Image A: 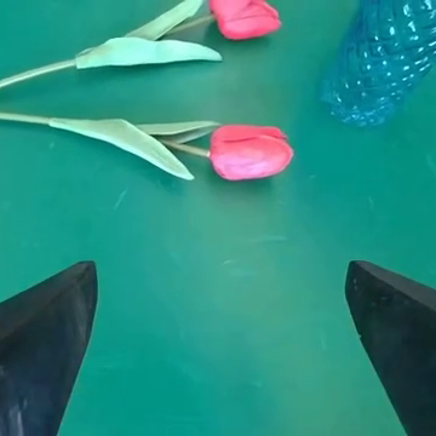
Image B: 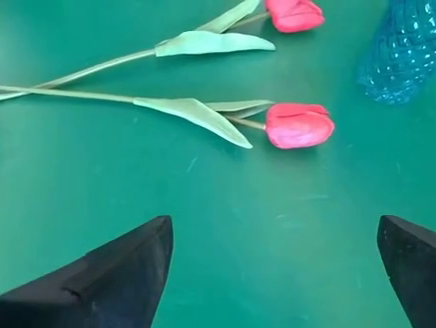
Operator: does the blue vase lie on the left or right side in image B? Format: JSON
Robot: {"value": "right"}
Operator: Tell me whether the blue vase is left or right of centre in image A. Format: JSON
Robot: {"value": "right"}
